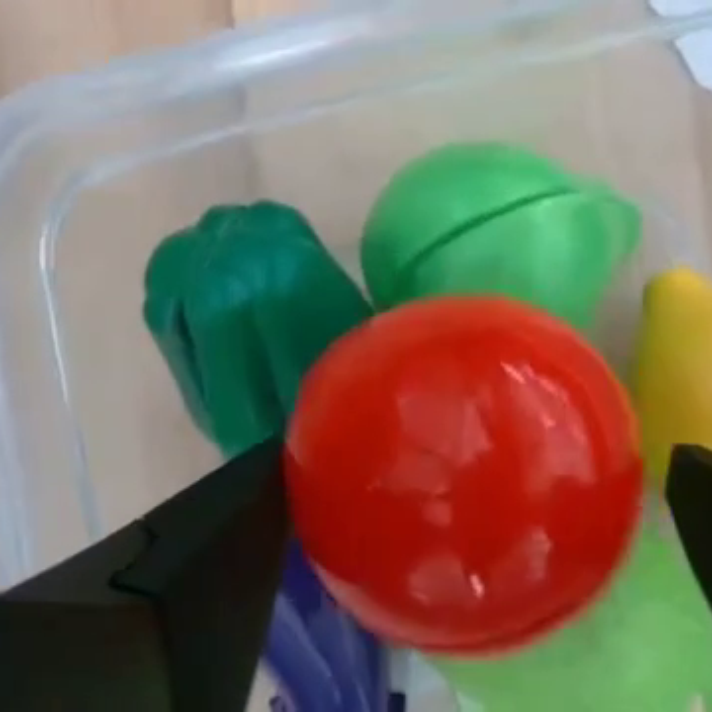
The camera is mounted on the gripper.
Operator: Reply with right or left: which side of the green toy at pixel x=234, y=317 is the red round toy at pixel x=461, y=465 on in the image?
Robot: right
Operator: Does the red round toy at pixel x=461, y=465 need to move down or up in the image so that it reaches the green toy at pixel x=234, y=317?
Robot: up
